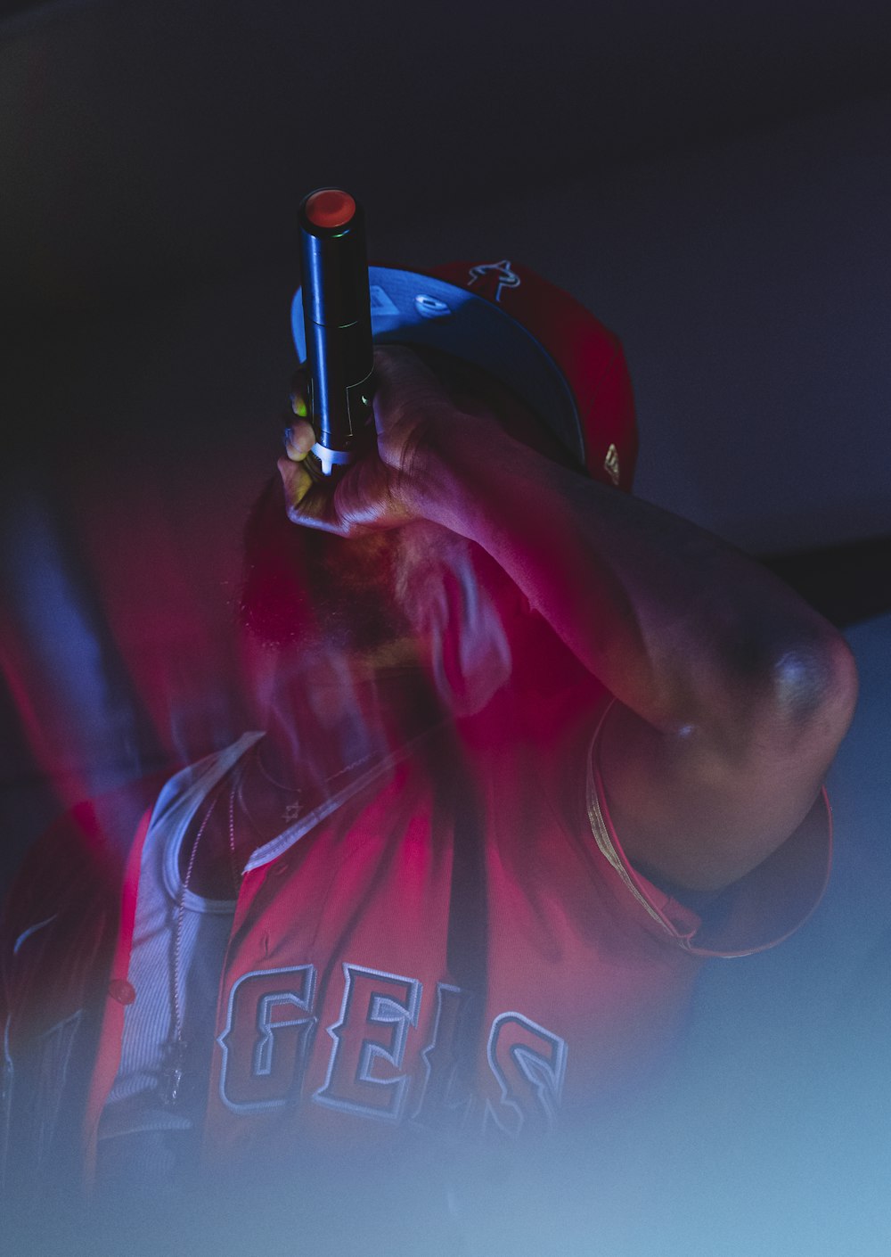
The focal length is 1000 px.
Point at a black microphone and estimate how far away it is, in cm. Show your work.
Pixel: (336, 328)
Endpoints: (331, 187), (340, 469)
Apparent span = sqrt((340 - 331)^2 + (469 - 187)^2) = 282 px
Real span: about 16.8 cm
Depth = focal length * real span / apparent span = 1000 * 16.8 / 282 = 59.6 cm
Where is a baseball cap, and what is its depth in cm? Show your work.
Pixel: (515, 349)
Endpoints: (370, 268), (633, 419)
Apparent span = sqrt((633 - 370)^2 + (419 - 268)^2) = 303 px
Real span: about 24.1 cm
Depth = focal length * real span / apparent span = 1000 * 24.1 / 303 = 79.5 cm
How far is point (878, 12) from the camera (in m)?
0.967
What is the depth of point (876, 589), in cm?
96.6
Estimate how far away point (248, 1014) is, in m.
0.807
